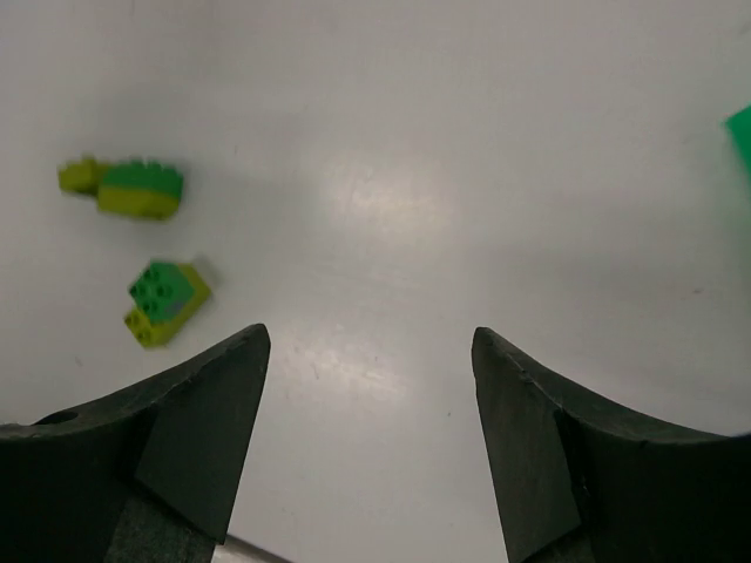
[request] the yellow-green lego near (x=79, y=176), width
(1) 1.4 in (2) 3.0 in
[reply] (1)
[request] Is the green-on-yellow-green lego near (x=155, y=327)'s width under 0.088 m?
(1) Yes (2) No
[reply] (1)
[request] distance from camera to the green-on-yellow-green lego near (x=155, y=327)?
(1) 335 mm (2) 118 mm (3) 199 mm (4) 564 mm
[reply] (1)
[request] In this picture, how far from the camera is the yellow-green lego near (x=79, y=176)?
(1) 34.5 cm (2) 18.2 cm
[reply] (1)
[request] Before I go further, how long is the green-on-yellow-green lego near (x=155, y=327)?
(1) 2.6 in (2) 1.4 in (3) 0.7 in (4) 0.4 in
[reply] (1)
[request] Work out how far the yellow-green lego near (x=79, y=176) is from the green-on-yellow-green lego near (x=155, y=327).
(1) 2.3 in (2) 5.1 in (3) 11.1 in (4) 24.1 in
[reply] (2)
